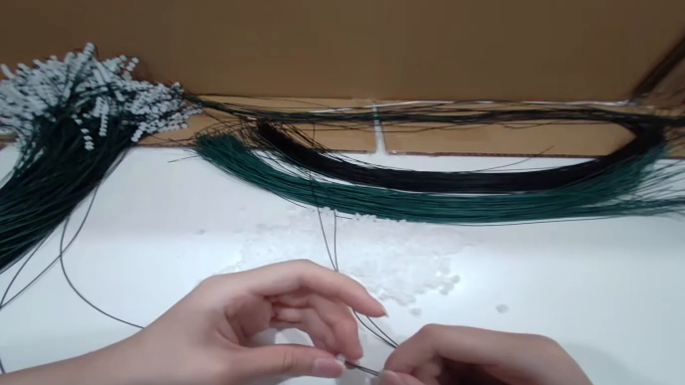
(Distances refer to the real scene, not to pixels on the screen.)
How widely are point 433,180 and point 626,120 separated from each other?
29.2 centimetres

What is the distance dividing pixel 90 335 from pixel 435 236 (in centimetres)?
25.5

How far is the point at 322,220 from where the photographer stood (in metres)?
0.26

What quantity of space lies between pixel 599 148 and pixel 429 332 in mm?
396

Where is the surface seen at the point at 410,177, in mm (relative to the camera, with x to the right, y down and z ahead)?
(66, -17, 336)

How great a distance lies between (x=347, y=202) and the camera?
285 millimetres

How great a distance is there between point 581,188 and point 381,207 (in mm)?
185

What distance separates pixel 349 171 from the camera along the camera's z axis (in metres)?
0.34

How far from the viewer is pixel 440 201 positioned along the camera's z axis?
0.29 m

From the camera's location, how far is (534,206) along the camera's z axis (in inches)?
11.65

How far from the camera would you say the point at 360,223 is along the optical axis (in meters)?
0.27

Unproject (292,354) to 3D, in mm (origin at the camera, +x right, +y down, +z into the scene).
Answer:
(-23, 98, 124)

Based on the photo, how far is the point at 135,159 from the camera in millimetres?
346

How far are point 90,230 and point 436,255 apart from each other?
0.927 ft

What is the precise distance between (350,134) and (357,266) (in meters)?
0.24

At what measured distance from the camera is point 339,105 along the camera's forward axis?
482mm

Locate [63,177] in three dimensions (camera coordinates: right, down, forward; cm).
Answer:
(-24.9, -2.0, 27.6)

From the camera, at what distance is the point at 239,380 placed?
0.10 metres
